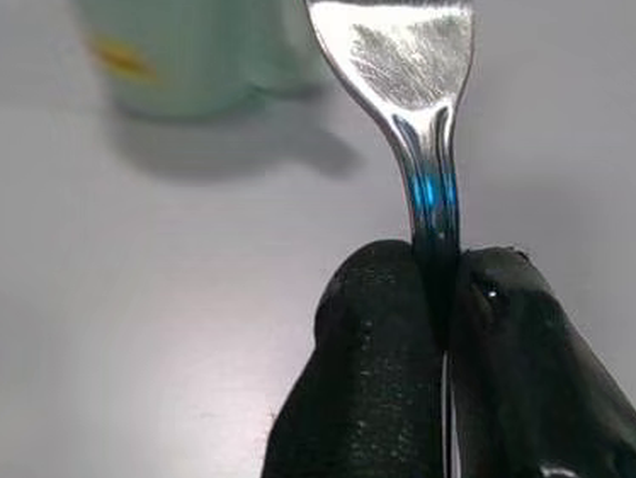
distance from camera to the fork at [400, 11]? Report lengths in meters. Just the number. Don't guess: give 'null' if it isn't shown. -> 0.111
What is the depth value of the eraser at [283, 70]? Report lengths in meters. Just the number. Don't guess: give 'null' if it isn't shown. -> null
